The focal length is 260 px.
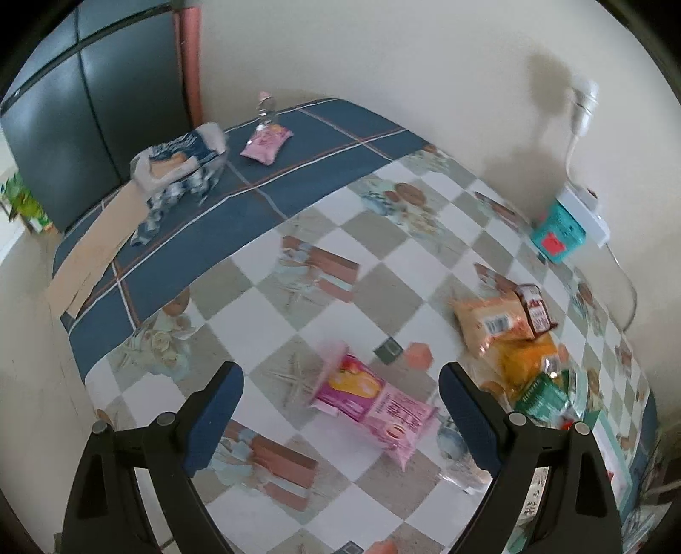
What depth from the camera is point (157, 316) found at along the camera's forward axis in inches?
8.72

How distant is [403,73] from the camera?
38.6 centimetres

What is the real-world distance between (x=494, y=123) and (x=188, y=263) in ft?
1.742

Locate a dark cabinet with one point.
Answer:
[64, 119]

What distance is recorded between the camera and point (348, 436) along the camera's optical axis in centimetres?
20.0

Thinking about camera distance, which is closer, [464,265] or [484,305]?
[484,305]

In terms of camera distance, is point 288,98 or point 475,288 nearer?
point 475,288

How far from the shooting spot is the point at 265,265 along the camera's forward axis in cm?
26.7

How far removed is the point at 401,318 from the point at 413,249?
0.312 feet

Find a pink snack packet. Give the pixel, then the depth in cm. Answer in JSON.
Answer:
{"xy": [374, 405], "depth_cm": 18.2}

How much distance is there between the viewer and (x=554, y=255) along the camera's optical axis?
1.109 feet

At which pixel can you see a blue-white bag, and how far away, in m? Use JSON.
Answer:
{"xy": [178, 162], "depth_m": 0.290}

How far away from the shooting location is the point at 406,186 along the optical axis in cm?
36.5

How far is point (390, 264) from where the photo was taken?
0.952 ft

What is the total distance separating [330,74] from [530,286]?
0.646 m

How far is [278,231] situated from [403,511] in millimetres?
321

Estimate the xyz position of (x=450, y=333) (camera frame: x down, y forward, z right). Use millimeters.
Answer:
(43, 260, 120)

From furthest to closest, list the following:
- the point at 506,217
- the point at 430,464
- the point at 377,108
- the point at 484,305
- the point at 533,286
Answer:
the point at 377,108 → the point at 506,217 → the point at 533,286 → the point at 484,305 → the point at 430,464

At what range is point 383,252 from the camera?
29.7cm

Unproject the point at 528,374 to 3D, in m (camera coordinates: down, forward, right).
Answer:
(0.084, 0.207, 0.194)
